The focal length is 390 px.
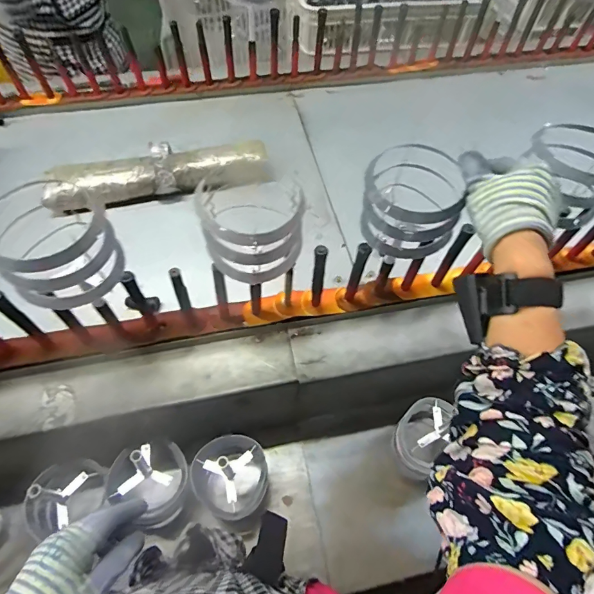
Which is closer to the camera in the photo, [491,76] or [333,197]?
[333,197]

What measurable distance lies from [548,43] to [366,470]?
48.67 inches

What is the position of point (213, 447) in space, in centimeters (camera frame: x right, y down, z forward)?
(-13.1, 23.6, 61.6)

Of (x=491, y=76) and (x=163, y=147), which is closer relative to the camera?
(x=163, y=147)

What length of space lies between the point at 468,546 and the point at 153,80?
3.426ft

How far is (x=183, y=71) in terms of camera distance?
35.49 inches

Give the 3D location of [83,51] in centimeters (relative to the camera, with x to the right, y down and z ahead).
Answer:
(-61.9, -71.0, 114.0)

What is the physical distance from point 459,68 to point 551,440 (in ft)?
3.504

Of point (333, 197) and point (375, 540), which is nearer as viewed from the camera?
point (375, 540)

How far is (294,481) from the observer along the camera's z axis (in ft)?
2.210

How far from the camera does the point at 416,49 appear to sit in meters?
1.013

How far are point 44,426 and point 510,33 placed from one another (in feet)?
4.363

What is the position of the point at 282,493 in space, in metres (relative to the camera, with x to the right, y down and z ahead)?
(-0.024, 0.332, 0.665)

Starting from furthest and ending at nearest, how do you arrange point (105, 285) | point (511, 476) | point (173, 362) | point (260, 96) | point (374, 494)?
point (260, 96) → point (374, 494) → point (173, 362) → point (105, 285) → point (511, 476)

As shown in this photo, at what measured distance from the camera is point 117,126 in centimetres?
87.6

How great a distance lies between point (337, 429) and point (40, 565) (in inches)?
20.42

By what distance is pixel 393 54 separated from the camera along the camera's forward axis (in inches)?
39.86

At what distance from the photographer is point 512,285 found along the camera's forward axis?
0.319 meters

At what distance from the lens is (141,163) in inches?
29.25

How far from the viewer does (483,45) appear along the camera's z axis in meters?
1.019

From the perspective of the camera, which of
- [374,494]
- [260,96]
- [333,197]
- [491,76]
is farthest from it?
[491,76]

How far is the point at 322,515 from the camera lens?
672mm

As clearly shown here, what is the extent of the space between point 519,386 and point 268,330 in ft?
1.259
